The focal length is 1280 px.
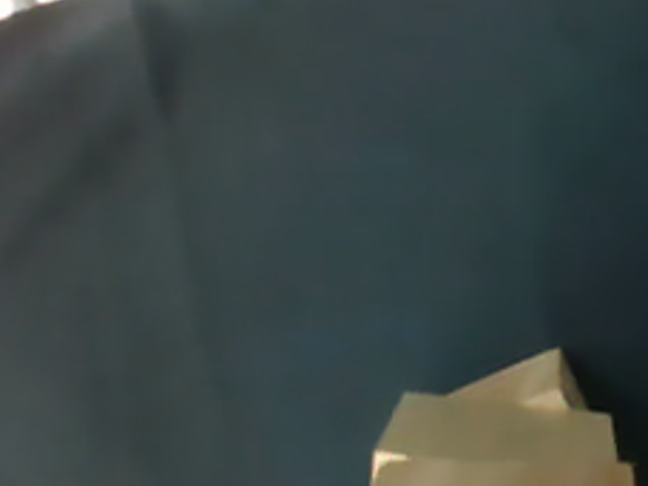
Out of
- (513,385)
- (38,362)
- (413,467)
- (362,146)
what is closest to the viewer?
(413,467)

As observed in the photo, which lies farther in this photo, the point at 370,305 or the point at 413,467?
the point at 370,305

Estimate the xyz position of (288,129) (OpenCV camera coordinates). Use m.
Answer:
(-0.011, -0.037, 0.419)

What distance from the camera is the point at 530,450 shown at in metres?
0.314

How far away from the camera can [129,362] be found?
43.8 centimetres

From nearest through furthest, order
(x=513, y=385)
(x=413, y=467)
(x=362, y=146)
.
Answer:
(x=413, y=467)
(x=513, y=385)
(x=362, y=146)

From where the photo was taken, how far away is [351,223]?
16.51 inches

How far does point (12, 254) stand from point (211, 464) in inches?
3.72

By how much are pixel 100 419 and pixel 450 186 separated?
0.140 metres

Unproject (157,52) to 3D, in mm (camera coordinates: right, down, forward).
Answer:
(-52, -61, 424)

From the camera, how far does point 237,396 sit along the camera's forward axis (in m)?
0.433

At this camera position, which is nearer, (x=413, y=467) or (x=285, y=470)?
(x=413, y=467)

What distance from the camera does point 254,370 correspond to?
43.1 centimetres

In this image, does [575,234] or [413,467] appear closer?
[413,467]

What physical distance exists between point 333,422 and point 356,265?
0.053 metres

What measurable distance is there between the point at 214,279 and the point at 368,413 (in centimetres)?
6.7

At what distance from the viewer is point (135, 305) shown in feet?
1.428

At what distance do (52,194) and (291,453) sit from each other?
115mm

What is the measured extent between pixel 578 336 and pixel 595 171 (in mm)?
54

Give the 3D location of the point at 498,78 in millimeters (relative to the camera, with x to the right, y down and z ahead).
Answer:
(55, -53, 405)

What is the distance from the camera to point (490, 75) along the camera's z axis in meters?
0.406

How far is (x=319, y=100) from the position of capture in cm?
41.6

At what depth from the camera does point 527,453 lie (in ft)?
1.031
